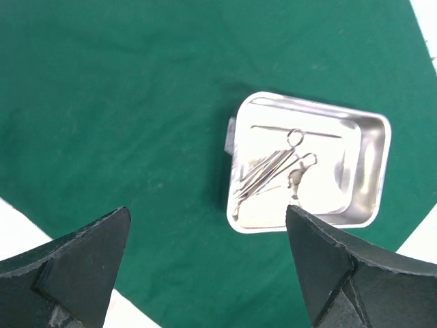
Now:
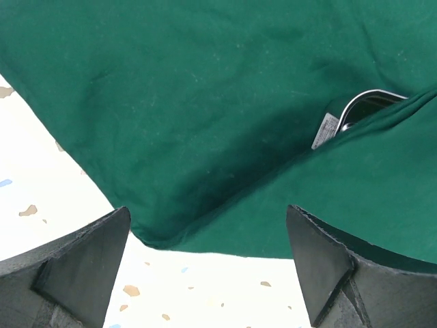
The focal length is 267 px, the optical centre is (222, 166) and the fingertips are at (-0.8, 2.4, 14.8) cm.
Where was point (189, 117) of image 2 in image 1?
[111, 138]
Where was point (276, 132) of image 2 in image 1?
[192, 140]
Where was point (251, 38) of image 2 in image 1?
[153, 66]
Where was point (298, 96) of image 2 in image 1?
[204, 108]
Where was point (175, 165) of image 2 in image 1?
[106, 184]
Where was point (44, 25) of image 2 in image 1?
out of view
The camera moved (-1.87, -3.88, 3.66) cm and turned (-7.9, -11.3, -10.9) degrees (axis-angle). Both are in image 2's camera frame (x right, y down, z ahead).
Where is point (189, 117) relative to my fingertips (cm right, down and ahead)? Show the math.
Match in image 1: (111, 138)
Lens distortion: small
Corrected for the turn = (111, 138) rotated by (7.9, 11.3, 10.9) degrees = (177, 88)
Disparity in y = 88 - 117 = -29 px
Pixels from centre = 88 - 166 = -78 px
Depth = (focal length · move down - pixels from centre · move ahead) / disparity = (267 · (-3.88) - (-78) · 3.66) / (-29) = (-1035.96 - (-285.48)) / (-29) = -750.48 / (-29) = 25.9 cm
Right of the camera = (x - centre x) · depth / focal length = (189 - 222) · 25.9 / 267 = -3.2 cm
Down from the camera = (y - centre y) · depth / focal length = (117 - 166) · 25.9 / 267 = -4.8 cm
Offset = (right, down, depth) - fingertips = (-3.2, -4.8, 25.9) - (-0.8, 2.4, 14.8) = (-2.4, -7.2, 11.1) cm
Would closing now pinch that exact spot? no
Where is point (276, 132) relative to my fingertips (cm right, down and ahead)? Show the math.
Match in image 1: (192, 140)
Lens distortion: small
Corrected for the turn = (192, 140) rotated by (7.9, 11.3, 10.9) degrees = (254, 102)
Disparity in y = 102 - 132 = -30 px
Pixels from centre = 102 - 166 = -64 px
Depth = (focal length · move down - pixels from centre · move ahead) / disparity = (267 · (-3.88) - (-64) · 3.66) / (-30) = (-1035.96 - (-234.24)) / (-30) = -801.72 / (-30) = 26.7 cm
Right of the camera = (x - centre x) · depth / focal length = (276 - 222) · 26.7 / 267 = 5.4 cm
Down from the camera = (y - centre y) · depth / focal length = (132 - 166) · 26.7 / 267 = -3.4 cm
Offset = (right, down, depth) - fingertips = (5.4, -3.4, 26.7) - (-0.8, 2.4, 14.8) = (6.2, -5.8, 11.9) cm
Would closing now pinch that exact spot? no
